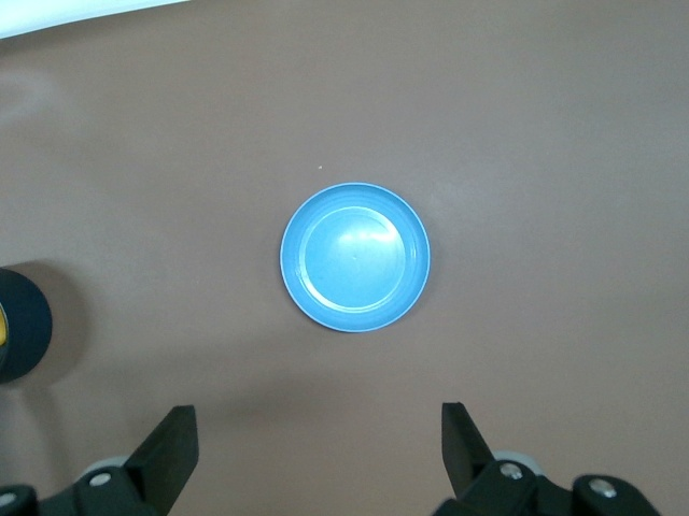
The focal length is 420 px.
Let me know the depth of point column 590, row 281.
569 mm

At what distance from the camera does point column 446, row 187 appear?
571 mm

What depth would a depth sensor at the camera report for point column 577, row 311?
568 mm

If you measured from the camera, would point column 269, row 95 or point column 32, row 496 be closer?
point column 32, row 496

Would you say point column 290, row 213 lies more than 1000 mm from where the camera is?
no

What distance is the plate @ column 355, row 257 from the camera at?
565 mm

